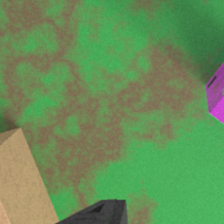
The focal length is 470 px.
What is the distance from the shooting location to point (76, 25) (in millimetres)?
370

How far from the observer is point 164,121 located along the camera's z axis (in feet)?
1.246

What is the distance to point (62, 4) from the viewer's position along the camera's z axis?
367 millimetres

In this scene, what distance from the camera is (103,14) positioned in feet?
1.193

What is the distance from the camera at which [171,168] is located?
390mm

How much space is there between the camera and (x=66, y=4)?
36.6 centimetres

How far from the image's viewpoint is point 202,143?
1.246 feet

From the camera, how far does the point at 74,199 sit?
412mm

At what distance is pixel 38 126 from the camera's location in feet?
1.305
